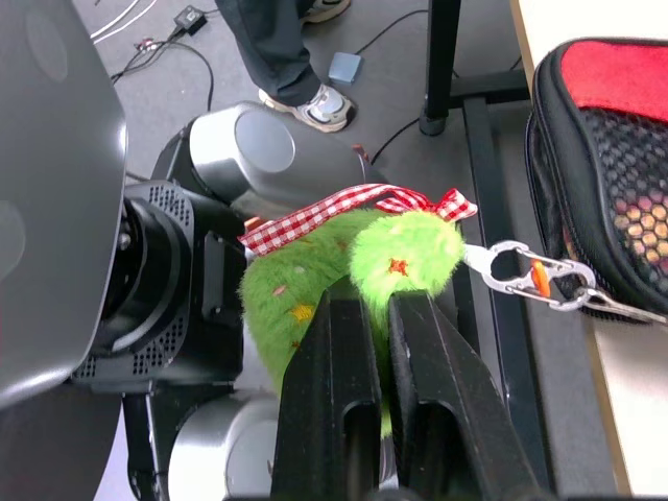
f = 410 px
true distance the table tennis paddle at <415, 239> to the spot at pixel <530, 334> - Not found.
